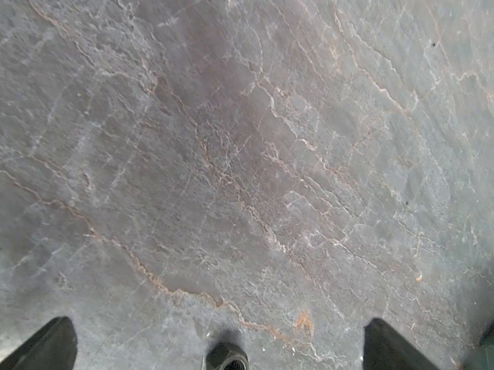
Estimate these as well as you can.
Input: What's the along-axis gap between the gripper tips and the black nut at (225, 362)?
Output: That'd be 3.3 centimeters.
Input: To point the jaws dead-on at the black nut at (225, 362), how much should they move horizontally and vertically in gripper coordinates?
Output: You'd move 0.7 centimeters right and 6.6 centimeters down.
